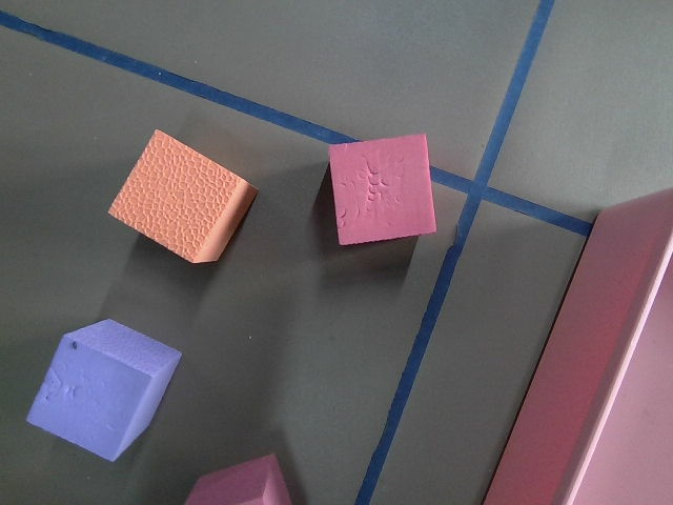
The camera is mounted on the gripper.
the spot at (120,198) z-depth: 0.291 metres.
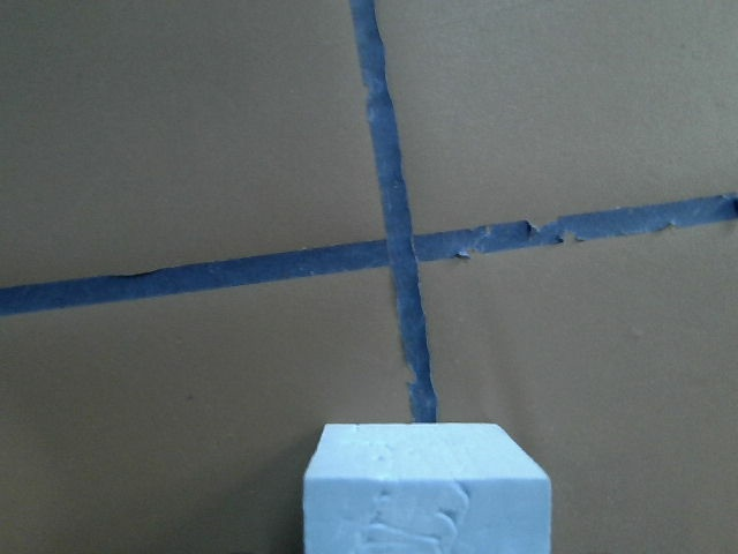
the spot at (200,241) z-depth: 0.193 metres.
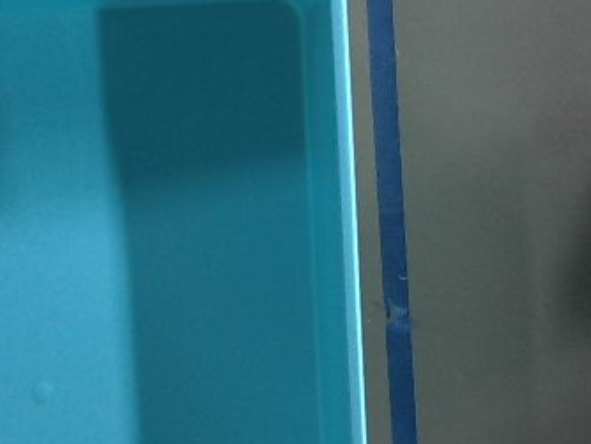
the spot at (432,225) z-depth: 0.330 metres.
